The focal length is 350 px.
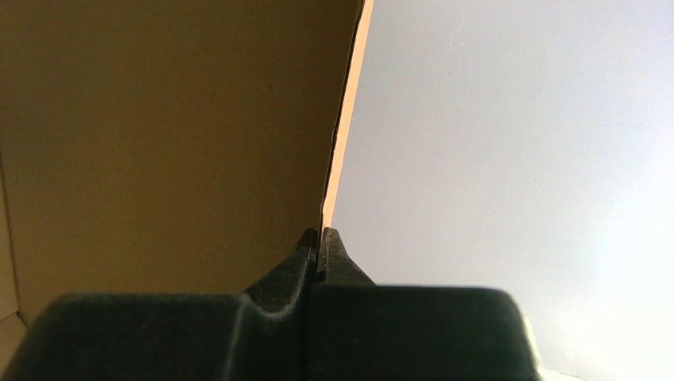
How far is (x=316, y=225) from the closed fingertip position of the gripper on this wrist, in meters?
0.008

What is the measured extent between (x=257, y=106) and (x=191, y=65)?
3.2cm

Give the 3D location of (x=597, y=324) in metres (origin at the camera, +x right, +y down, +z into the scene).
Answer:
(0.557, 0.280, 0.731)

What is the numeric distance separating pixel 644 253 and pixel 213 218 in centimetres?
79.1

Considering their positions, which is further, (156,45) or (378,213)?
(378,213)

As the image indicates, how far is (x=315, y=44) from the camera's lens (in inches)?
5.51

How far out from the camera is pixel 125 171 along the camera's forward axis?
0.161 m

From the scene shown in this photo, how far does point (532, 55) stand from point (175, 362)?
0.596 m

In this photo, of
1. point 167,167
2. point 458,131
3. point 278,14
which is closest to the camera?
point 278,14

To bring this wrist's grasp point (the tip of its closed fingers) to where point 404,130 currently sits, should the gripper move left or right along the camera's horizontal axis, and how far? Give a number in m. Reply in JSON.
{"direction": "right", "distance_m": 0.119}

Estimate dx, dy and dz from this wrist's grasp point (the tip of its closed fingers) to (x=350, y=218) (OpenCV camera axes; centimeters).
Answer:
(3.4, 3.0, 52.1)

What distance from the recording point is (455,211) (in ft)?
2.085

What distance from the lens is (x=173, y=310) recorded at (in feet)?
0.105

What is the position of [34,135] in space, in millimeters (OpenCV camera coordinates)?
(-145, -28, 163)

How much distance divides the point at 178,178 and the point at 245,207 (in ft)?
0.111

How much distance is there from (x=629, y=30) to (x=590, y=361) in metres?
0.715

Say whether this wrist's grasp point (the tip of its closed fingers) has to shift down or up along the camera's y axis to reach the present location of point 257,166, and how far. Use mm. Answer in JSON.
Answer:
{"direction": "up", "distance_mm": 30}

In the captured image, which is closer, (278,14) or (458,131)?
(278,14)

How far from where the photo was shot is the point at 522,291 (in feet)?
2.319

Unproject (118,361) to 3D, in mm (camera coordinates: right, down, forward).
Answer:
(-19, 14, 29)

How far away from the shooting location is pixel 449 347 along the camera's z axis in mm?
30

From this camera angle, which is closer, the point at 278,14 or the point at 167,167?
the point at 278,14

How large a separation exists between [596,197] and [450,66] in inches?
13.78

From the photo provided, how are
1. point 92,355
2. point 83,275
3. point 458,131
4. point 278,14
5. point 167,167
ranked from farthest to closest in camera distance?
point 458,131, point 83,275, point 167,167, point 278,14, point 92,355

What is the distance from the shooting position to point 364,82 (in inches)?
21.36

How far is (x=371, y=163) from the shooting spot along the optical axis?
60.9 cm

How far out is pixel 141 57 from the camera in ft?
0.484
